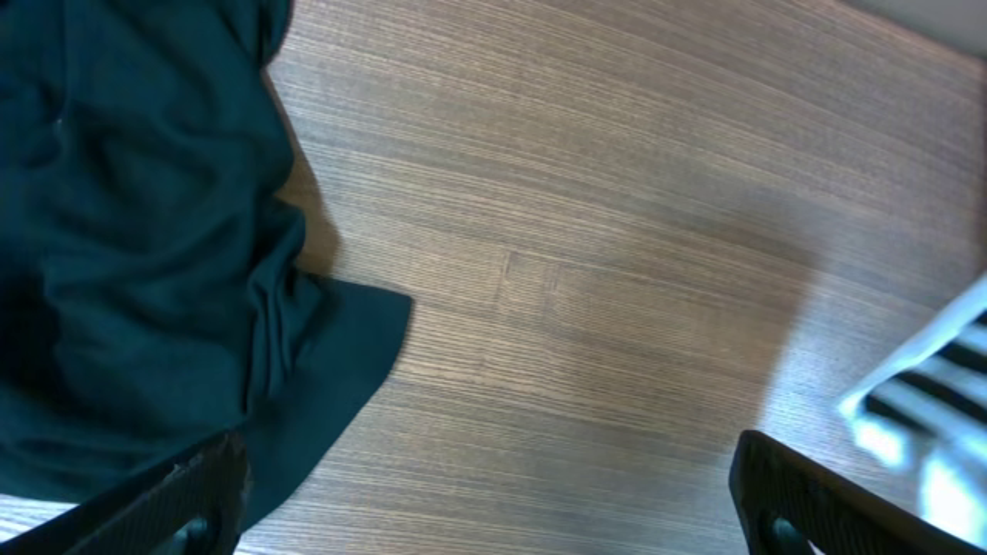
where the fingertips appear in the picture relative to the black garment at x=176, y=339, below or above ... below
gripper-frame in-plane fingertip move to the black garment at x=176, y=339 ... 0.159 meters left; 0.066 meters down
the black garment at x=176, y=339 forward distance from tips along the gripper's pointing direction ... 0.140 meters
